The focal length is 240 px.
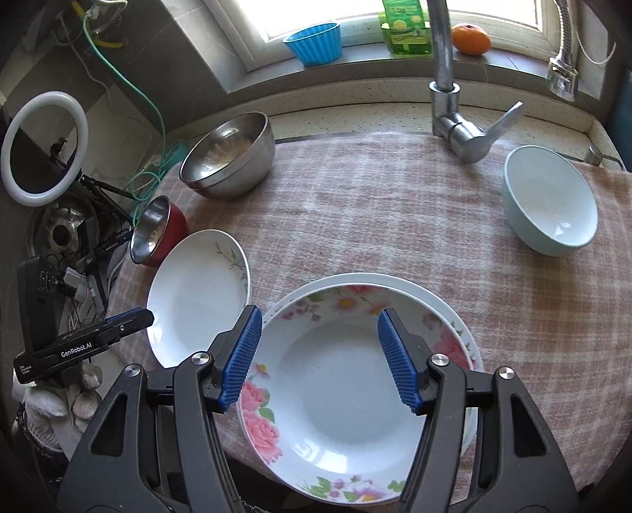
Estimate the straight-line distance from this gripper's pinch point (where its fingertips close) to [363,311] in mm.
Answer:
61

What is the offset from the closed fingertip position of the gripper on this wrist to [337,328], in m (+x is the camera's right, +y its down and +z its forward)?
(0.015, 0.026, 0.059)

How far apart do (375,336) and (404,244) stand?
9.1 centimetres

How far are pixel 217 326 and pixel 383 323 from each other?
21.1 centimetres

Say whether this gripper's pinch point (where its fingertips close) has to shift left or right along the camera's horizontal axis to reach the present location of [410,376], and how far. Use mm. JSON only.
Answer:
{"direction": "right", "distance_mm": 30}

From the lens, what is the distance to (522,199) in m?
0.175

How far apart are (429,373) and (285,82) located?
1.687 ft

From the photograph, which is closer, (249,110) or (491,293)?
(491,293)

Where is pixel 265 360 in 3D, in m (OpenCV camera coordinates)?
(-0.043, 0.091, 0.184)

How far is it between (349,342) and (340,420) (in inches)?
2.73

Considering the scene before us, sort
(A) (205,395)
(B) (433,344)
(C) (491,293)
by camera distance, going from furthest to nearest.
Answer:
(C) (491,293) → (B) (433,344) → (A) (205,395)

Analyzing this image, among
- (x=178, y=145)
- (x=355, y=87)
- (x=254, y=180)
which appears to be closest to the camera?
(x=254, y=180)

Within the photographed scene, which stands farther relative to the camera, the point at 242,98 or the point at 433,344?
the point at 242,98

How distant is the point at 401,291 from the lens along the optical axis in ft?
0.534

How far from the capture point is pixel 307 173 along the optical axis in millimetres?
306

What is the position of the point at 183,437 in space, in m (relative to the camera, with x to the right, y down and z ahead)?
(-0.033, 0.047, 0.040)

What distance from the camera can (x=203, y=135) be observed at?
22.84 inches

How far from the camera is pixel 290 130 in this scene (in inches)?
16.78

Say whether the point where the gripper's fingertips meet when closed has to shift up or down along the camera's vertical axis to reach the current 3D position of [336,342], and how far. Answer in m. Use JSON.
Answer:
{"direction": "down", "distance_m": 0.039}

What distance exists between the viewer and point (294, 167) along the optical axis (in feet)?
1.049

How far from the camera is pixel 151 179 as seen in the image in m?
0.538

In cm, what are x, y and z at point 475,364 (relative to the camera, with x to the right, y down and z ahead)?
(11.2, 8.1, 13.2)

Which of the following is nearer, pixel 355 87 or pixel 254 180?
pixel 254 180

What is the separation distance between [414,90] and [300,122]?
0.738 feet

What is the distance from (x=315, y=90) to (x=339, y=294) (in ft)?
1.314

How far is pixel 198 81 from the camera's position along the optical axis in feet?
1.368

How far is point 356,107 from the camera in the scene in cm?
39.5
